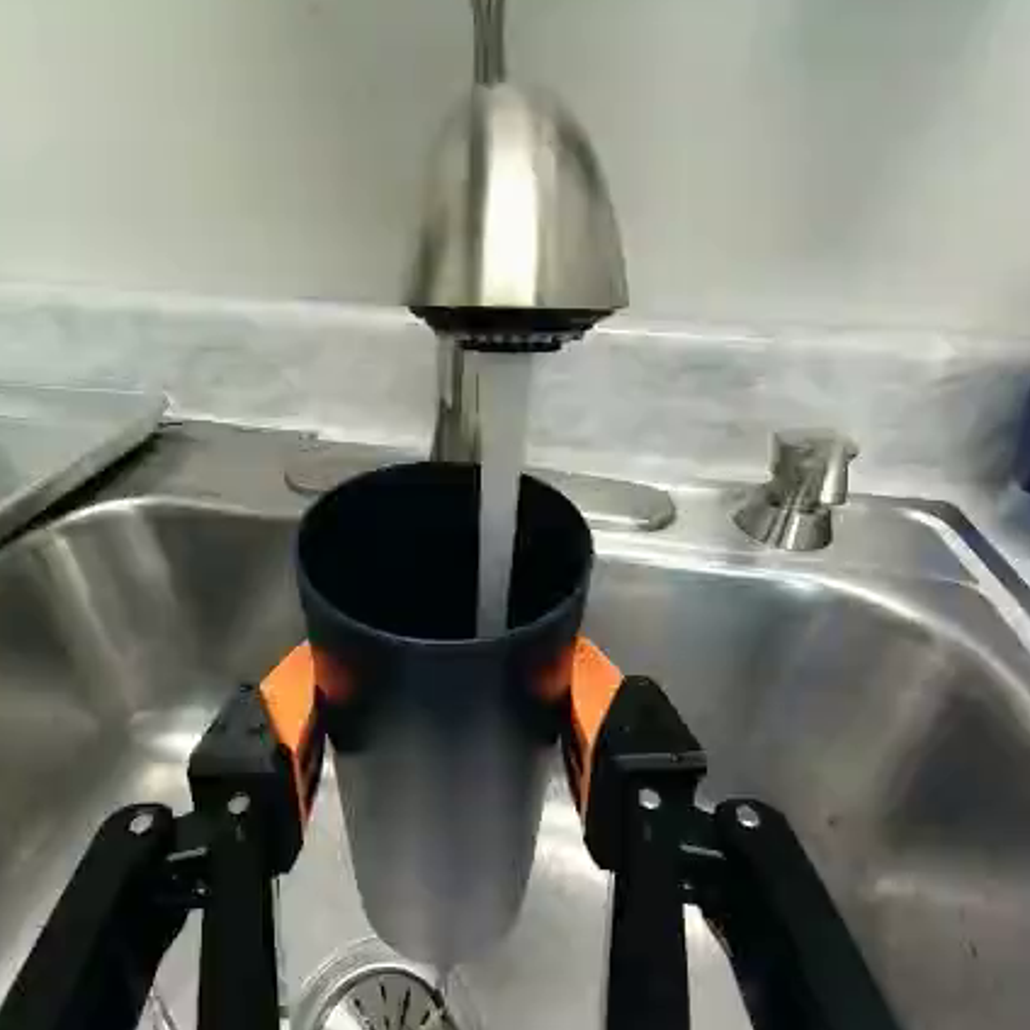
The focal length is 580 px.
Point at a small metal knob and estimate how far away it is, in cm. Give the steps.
Position in the image: (802, 487)
Edge pixels: (775, 547), (819, 431)
Size in the image = √((819 − 775)² + (547 − 431)²) = 124 px
True size ≈ 6.8 cm
Distance = focal length × true size / size in the image = 580 × 6.8 / 124 = 31.8 cm
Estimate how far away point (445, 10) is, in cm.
33.6
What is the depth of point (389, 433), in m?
0.46
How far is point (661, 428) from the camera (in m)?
0.42
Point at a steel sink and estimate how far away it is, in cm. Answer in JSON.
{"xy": [900, 746], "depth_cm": 30.7}
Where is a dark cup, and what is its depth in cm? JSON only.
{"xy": [436, 795], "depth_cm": 13.5}
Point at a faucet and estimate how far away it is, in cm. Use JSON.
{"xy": [518, 202], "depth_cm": 12.0}
